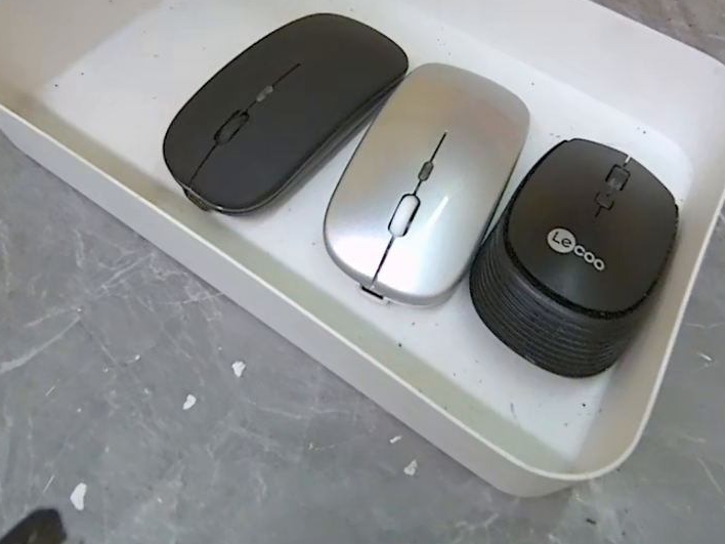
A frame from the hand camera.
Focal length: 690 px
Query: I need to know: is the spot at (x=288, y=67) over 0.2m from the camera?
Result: yes
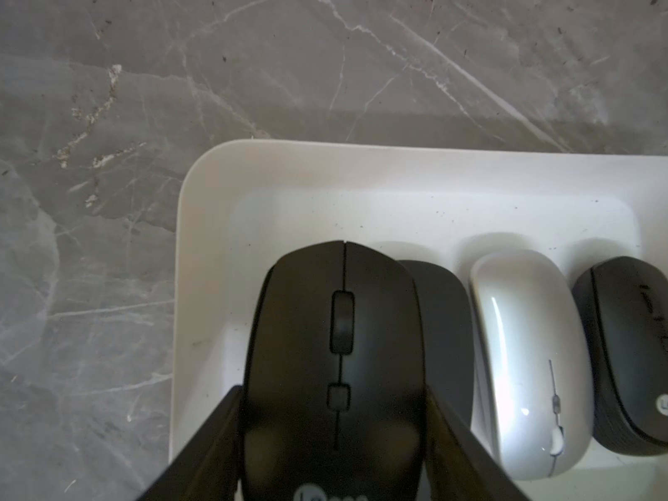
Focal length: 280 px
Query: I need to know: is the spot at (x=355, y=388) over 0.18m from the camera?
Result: no
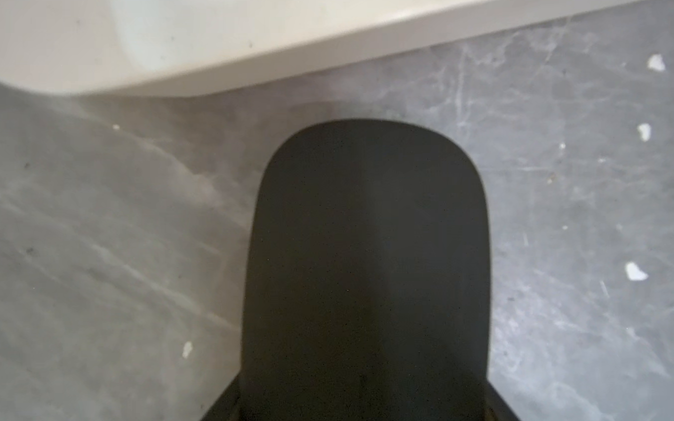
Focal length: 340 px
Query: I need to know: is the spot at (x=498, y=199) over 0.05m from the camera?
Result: yes
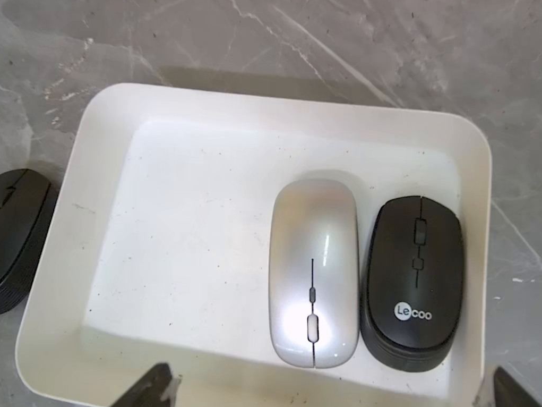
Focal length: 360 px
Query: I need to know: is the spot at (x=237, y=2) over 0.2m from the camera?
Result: yes
